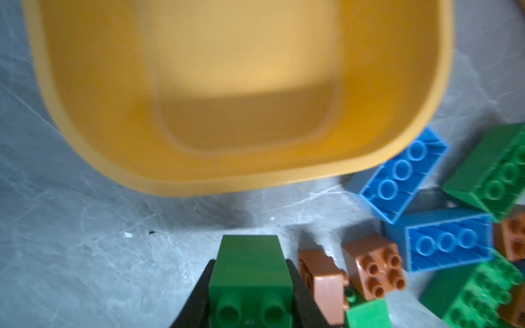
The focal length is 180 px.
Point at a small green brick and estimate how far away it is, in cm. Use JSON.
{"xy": [250, 280], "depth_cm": 6.7}
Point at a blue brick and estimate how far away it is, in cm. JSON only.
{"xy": [443, 238], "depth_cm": 13.6}
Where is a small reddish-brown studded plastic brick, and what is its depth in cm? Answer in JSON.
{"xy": [372, 258], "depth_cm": 13.1}
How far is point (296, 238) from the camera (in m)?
0.144
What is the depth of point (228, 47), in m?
0.129
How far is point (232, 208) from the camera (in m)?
0.139
